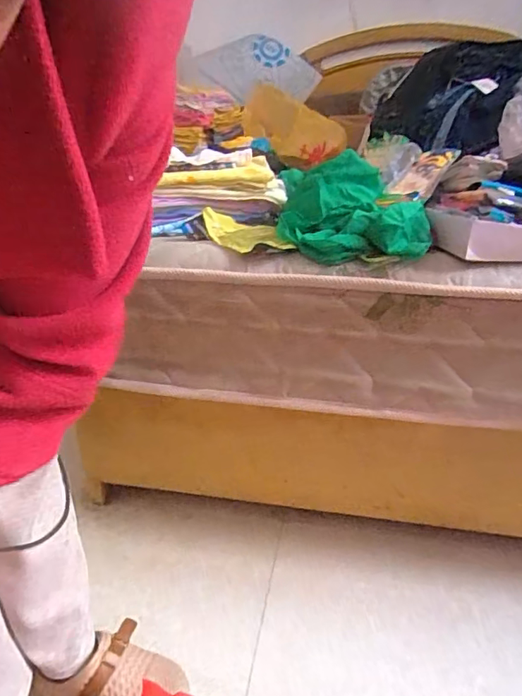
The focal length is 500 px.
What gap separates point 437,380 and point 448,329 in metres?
0.074

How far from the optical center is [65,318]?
321 millimetres

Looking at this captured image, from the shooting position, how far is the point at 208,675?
73.0cm

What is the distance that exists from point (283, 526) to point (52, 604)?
0.494 metres

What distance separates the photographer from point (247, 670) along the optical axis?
73.8cm

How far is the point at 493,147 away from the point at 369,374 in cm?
100.2

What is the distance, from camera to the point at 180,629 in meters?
0.807

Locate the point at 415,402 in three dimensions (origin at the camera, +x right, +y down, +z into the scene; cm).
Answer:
(21.9, 7.8, 70.5)

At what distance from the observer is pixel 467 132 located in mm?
1412

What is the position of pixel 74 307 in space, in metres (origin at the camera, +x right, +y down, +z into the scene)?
(-0.121, -0.026, 0.320)

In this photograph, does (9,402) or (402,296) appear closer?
(9,402)

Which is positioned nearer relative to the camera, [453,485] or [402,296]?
[402,296]

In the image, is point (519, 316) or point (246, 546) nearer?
point (519, 316)

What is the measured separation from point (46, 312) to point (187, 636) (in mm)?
685

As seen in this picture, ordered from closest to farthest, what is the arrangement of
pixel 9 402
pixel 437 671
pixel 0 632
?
pixel 9 402
pixel 0 632
pixel 437 671

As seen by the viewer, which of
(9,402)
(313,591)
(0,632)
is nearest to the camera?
(9,402)

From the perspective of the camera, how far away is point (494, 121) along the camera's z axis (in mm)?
1384

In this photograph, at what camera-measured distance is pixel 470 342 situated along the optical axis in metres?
0.673

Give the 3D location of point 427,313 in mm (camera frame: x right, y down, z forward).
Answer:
(223, -46, 668)

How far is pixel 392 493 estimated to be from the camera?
0.919m

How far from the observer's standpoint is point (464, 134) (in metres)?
1.416

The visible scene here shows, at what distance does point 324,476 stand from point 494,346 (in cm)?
41.6

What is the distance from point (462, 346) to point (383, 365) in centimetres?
10.8
